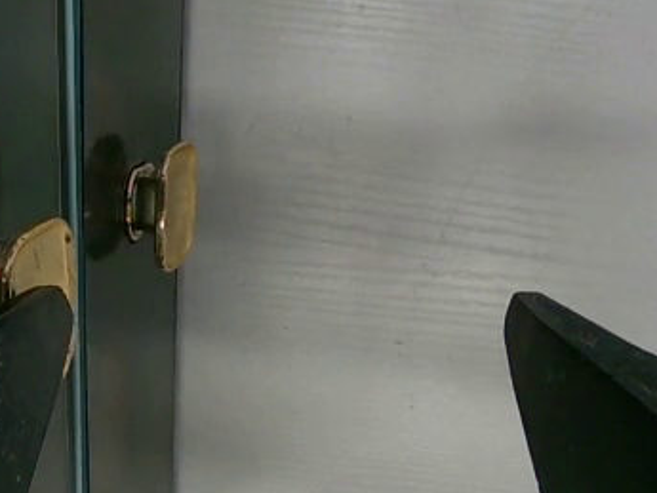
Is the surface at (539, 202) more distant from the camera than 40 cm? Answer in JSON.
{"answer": false}
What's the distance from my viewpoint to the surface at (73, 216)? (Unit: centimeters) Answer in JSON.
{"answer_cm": 18.1}
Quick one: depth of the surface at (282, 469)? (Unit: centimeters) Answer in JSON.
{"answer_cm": 30.1}
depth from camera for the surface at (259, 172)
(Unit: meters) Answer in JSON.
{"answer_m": 0.264}
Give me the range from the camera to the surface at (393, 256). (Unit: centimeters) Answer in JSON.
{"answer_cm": 26.6}
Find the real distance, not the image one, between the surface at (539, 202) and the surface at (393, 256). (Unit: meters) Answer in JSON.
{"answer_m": 0.053}
